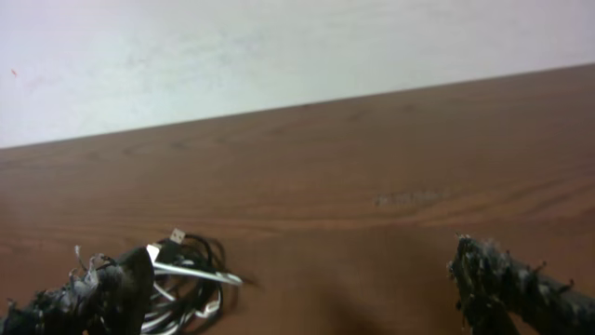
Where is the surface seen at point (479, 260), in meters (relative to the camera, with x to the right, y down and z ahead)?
(0.051, 0.026, 0.082)

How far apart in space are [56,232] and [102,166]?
0.17 meters

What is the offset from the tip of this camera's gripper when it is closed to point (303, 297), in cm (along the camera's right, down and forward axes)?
(0.8, 8.0, 16.9)

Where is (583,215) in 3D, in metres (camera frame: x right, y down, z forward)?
(0.269, 0.046, 0.279)

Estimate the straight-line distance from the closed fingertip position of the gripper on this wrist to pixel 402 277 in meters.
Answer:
0.20

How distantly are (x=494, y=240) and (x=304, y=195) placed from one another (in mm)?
201

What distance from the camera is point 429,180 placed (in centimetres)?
35.6

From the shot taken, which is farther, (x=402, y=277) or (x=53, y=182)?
(x=53, y=182)

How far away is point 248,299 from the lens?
0.27m

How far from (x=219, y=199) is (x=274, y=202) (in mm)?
79

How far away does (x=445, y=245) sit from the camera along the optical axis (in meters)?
0.28

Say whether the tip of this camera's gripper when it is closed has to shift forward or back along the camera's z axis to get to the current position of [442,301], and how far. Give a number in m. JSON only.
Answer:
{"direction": "forward", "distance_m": 0.143}

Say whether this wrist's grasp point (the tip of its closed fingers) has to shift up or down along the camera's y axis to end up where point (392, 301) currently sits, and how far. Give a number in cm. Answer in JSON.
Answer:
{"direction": "down", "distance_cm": 7.6}

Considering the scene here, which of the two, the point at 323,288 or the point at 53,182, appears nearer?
the point at 323,288

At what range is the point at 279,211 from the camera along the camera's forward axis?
360 millimetres

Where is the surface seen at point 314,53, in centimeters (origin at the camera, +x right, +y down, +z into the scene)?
(3.7, -20.5, 54.8)

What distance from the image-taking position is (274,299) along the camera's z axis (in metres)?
0.27

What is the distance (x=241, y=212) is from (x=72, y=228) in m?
0.24

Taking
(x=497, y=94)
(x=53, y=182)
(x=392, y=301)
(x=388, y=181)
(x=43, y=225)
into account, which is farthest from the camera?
(x=53, y=182)

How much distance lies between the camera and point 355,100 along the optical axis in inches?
22.72

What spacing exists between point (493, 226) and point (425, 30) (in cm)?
36.1

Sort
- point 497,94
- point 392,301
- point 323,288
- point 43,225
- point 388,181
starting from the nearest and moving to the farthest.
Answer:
point 392,301 → point 323,288 → point 388,181 → point 43,225 → point 497,94

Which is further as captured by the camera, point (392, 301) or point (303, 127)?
point (303, 127)

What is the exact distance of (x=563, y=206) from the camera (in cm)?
29.1

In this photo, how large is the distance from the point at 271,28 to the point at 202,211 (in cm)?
34.5

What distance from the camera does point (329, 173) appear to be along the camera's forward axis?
40.5 centimetres

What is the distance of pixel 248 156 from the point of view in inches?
18.87
